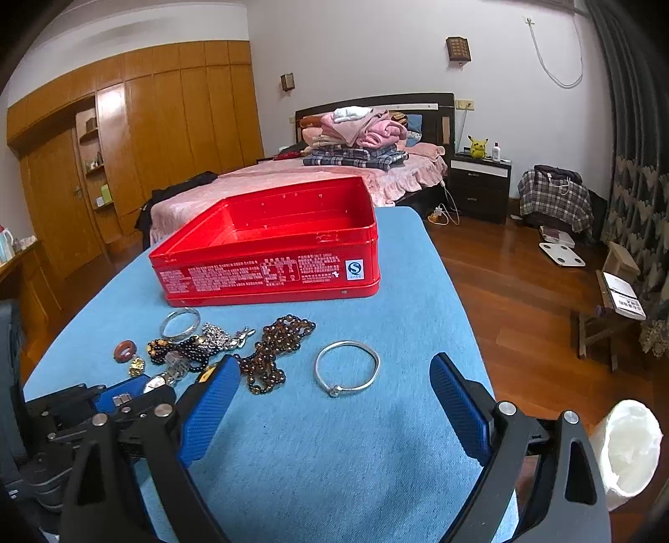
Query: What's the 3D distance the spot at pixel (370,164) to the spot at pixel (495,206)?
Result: About 1050 mm apart.
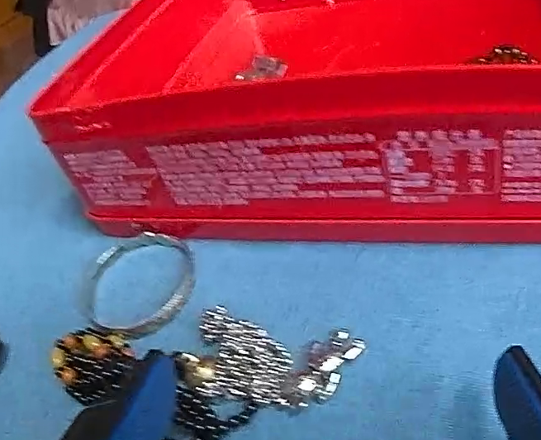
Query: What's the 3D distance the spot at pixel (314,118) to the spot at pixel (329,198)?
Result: About 32 mm apart.
